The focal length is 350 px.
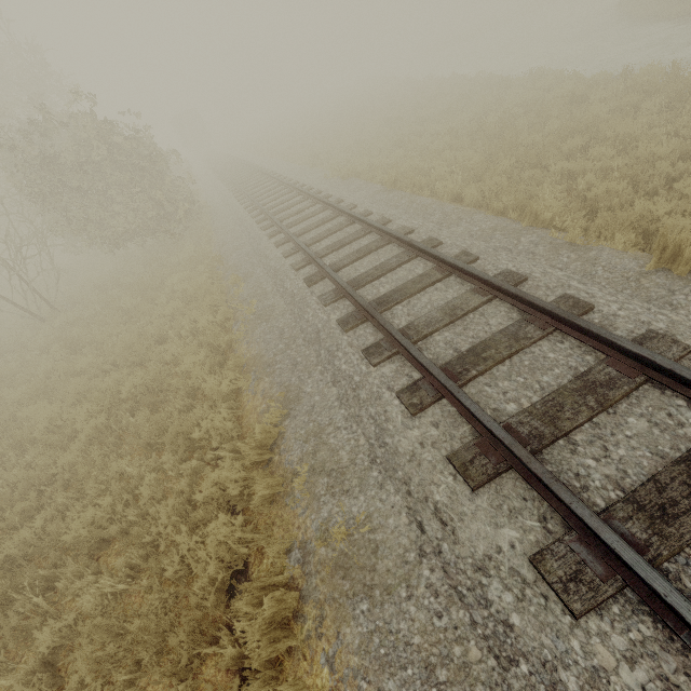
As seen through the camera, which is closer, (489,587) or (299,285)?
(489,587)

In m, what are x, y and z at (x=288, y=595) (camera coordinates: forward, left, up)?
(3.20, 0.52, -2.31)

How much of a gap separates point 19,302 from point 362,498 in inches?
769

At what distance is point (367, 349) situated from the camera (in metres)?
4.79

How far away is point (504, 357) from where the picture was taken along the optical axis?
3885 mm

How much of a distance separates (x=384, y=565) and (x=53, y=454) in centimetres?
633

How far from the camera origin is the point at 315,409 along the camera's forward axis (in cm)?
455

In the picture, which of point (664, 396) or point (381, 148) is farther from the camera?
point (381, 148)

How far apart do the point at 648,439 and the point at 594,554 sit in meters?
1.12

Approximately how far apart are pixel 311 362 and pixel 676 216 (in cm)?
582

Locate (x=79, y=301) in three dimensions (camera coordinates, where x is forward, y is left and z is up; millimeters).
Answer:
(13141, 10122, 1663)

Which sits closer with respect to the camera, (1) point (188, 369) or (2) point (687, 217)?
(2) point (687, 217)

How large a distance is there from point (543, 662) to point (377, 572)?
1.23 metres

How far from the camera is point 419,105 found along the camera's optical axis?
19062mm

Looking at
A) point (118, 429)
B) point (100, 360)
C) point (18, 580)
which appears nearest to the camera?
point (18, 580)

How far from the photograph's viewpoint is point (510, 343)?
3998mm

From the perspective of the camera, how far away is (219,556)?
152 inches

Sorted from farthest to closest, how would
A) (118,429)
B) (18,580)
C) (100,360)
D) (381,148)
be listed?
(381,148) → (100,360) → (118,429) → (18,580)

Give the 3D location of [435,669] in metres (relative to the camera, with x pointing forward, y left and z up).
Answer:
(2.36, -0.62, -2.22)

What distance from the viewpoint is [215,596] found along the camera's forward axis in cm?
337
